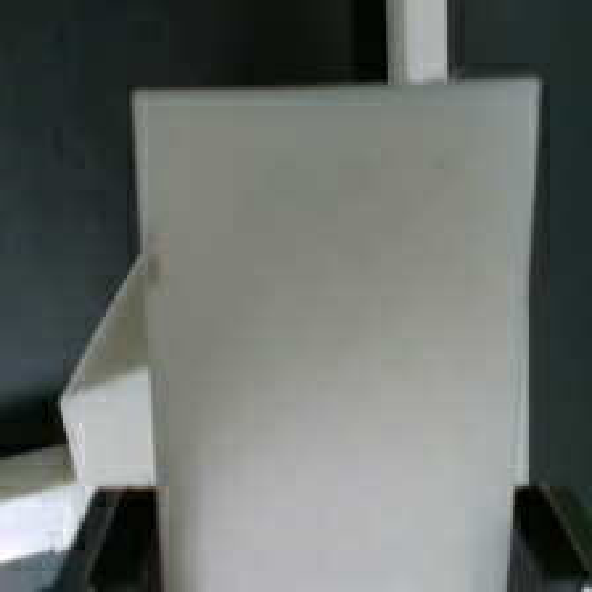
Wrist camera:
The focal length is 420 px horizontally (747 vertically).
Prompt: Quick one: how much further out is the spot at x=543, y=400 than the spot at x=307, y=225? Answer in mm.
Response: 206mm.

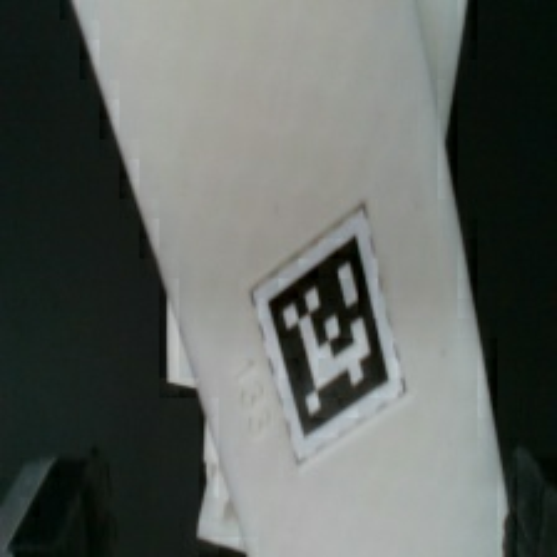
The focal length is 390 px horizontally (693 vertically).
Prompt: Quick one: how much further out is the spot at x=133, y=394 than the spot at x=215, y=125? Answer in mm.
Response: 188mm.

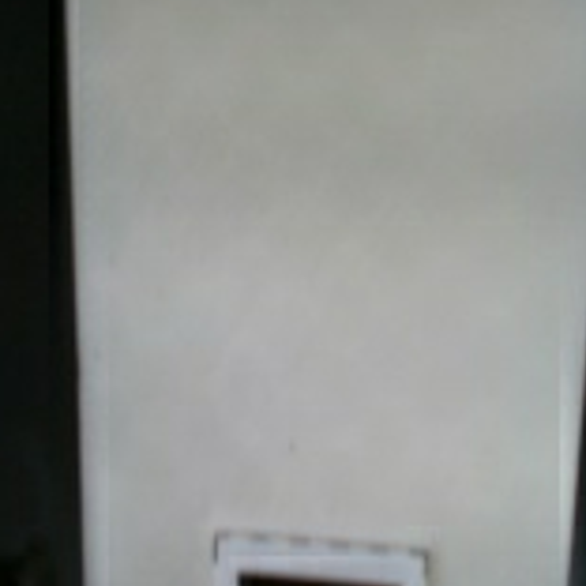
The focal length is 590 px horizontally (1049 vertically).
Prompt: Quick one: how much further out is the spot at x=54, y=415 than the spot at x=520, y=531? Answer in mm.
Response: 44mm.

